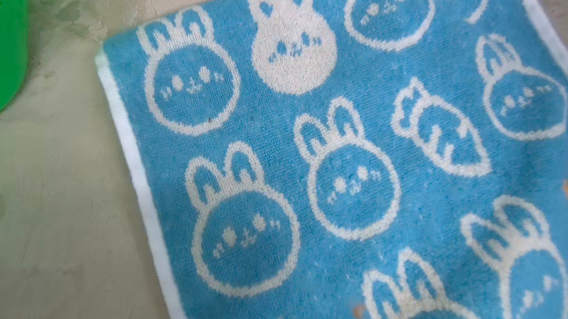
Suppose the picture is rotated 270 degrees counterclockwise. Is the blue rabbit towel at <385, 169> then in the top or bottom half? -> bottom
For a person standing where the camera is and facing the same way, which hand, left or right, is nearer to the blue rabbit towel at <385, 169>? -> right
